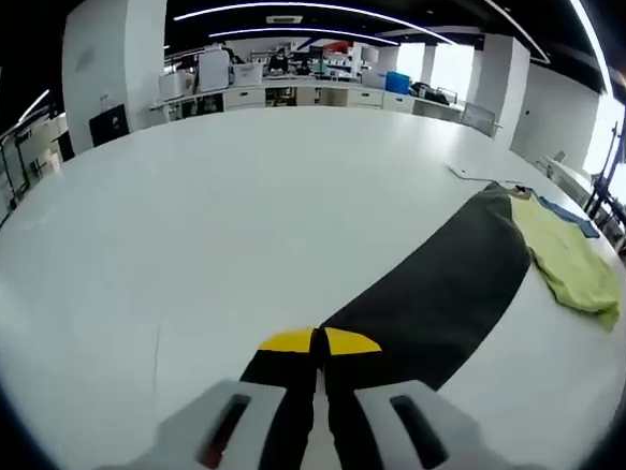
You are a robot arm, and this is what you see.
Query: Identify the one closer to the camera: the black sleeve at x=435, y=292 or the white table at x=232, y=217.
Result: The black sleeve
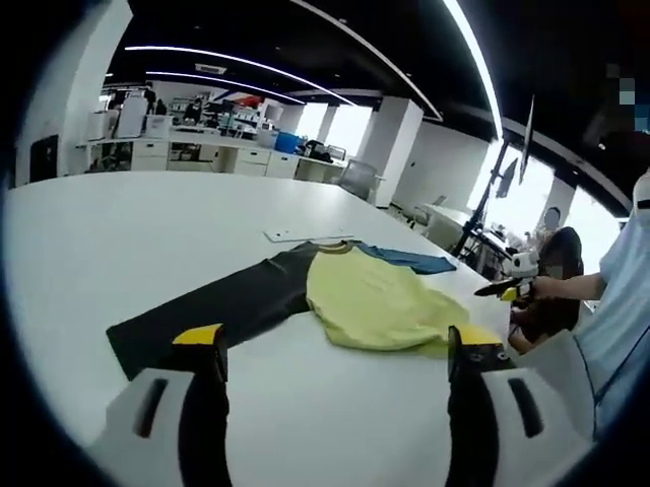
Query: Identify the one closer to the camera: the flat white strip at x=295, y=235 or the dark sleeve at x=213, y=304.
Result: The dark sleeve
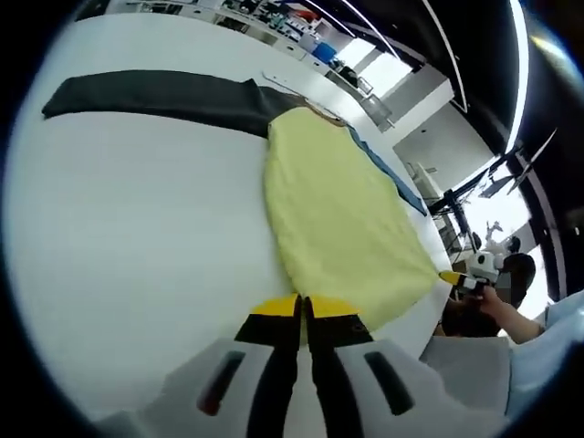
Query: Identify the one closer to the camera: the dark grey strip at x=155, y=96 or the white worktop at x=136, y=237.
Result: The white worktop
